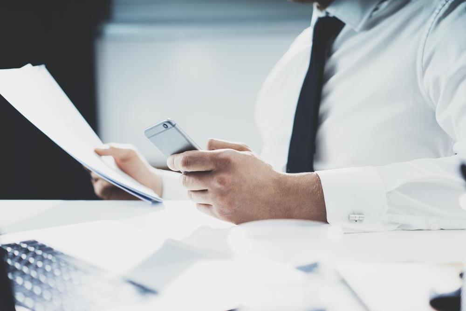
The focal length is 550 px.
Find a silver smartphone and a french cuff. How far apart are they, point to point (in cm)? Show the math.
Silver smartphone: at (169, 138), depth: about 72.8 cm
French cuff: at (354, 198), depth: about 75.7 cm
Gap in the image plane: about 26.5 cm
Depth gap = 75.7 - 72.8 = 2.9 cm
Distance = sqrt(gap in the image plane^2 + depth gap^2) = sqrt(26.5^2 + 2.9^2) = 26.7 cm
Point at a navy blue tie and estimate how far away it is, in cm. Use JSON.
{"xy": [311, 99], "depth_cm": 95.5}
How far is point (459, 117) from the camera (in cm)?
78.4
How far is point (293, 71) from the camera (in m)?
1.170
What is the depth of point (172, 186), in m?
1.025
